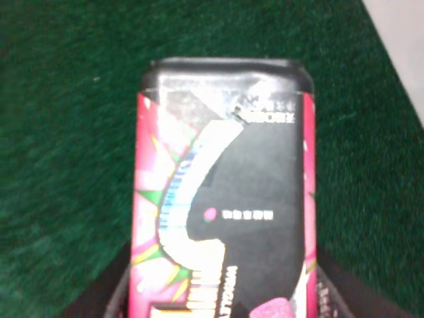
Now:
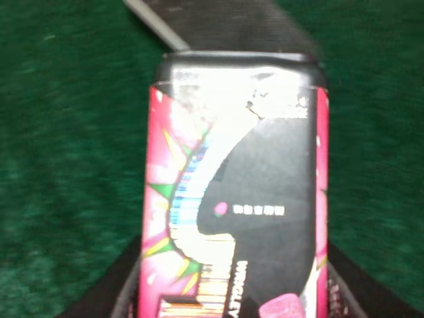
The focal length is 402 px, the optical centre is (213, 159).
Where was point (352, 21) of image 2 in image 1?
out of view
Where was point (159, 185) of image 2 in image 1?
moved
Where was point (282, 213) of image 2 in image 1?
moved
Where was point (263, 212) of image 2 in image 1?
moved
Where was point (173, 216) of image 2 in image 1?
moved
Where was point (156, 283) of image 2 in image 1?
moved
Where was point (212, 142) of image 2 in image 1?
moved
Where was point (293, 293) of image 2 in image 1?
moved
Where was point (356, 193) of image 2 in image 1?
out of view
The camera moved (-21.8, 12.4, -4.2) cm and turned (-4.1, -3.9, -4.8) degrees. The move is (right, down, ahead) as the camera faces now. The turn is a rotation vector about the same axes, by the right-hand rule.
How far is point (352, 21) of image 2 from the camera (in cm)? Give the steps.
Match in image 1: out of view, so can't triangulate
Depth ~ 27.2 cm
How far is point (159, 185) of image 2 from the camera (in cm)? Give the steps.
Match in image 1: it moved, so can't triangulate
Depth ~ 8.3 cm
